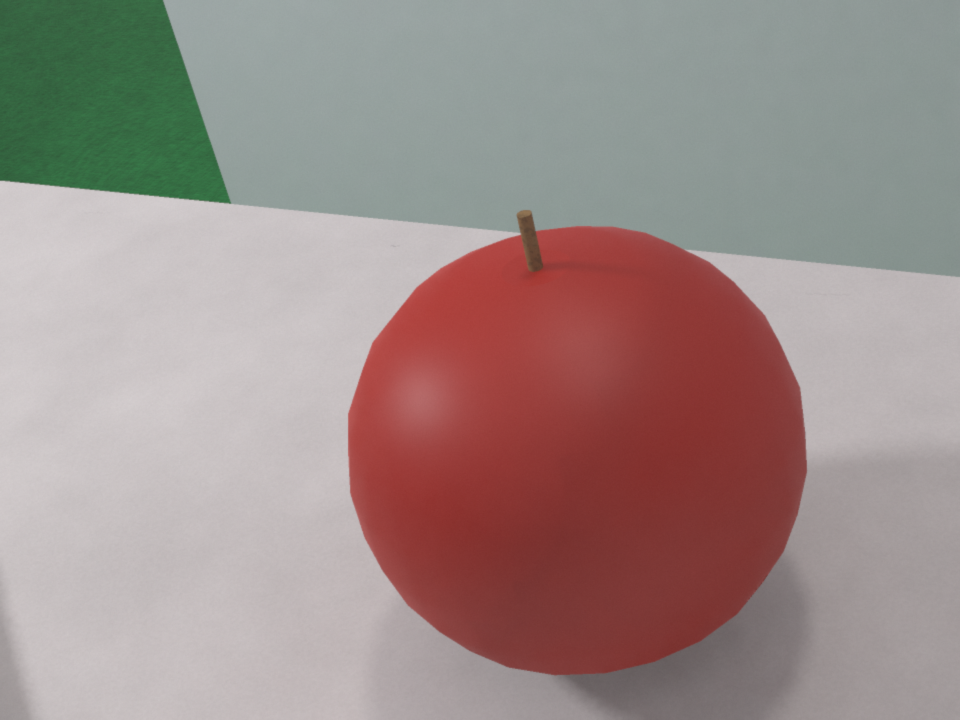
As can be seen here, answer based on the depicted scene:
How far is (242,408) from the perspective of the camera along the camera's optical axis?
0.370m

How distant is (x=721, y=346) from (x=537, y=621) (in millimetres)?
52

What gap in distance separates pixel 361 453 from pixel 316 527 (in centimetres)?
7.8

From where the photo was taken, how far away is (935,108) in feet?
2.269

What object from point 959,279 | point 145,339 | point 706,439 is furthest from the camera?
point 145,339

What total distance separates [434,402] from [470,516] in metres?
0.019

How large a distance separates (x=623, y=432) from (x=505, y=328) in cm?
2.6

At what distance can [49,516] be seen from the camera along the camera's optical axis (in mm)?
348

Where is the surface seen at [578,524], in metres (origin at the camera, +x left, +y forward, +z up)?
(-0.015, 0.227, -0.025)

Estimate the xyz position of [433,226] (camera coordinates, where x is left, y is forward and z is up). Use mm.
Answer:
(13, 430, 38)

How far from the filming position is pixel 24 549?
0.339m

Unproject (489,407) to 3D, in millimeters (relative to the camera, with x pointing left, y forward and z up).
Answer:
(-1, 230, -7)

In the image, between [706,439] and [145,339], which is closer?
[706,439]

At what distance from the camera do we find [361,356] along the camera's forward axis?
37.9 cm

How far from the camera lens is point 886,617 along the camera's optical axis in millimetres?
267

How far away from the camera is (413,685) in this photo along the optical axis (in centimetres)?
27.7

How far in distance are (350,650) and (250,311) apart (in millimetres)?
145

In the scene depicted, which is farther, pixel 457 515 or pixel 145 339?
pixel 145 339

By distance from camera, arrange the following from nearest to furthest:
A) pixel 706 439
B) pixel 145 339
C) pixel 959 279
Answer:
pixel 706 439, pixel 959 279, pixel 145 339

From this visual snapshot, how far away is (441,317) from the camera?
244 millimetres

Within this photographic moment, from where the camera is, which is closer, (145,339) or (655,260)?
(655,260)

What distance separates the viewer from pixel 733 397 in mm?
235
